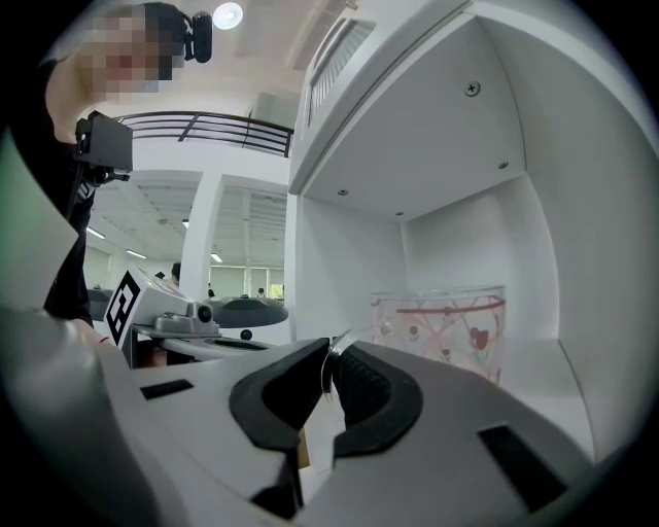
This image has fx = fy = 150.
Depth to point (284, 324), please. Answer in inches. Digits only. 30.4
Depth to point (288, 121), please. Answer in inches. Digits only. 84.2
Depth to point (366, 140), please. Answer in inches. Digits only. 5.0
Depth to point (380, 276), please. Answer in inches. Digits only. 10.4
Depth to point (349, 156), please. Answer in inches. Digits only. 5.9
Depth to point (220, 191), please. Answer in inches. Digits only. 57.7
